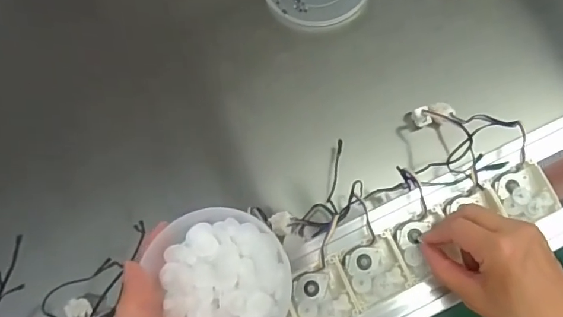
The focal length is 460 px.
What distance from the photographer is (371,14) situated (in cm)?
63.5

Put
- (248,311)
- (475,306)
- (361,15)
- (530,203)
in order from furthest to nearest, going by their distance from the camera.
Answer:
(361,15) > (530,203) > (475,306) > (248,311)

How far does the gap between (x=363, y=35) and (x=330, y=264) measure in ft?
1.22

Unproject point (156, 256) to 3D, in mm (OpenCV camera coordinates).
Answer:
(-77, 62, 309)

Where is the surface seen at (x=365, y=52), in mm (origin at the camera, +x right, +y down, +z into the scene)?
(125, -156, 650)

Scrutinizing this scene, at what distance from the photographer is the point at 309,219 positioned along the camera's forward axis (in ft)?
1.75

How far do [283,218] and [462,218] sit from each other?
236 millimetres

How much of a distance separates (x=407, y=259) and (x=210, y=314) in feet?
0.57

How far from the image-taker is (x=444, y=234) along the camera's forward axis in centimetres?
35.6

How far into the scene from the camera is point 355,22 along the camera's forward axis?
0.64 meters

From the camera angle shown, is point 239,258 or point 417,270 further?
point 417,270

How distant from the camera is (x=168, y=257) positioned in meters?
0.32

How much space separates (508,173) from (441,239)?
0.345ft

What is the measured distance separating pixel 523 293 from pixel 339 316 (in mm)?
150

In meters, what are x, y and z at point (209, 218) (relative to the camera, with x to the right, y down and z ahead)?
(-0.047, 0.040, 0.320)

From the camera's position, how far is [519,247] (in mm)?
308

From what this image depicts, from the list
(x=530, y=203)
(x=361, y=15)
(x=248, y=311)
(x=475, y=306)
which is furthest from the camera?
(x=361, y=15)

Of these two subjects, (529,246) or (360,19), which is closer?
(529,246)

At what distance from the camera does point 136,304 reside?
0.28m

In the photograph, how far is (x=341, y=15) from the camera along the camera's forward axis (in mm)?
638

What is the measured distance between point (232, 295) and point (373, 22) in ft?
1.52

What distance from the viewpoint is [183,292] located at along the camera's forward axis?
0.31 meters

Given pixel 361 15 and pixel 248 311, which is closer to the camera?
pixel 248 311
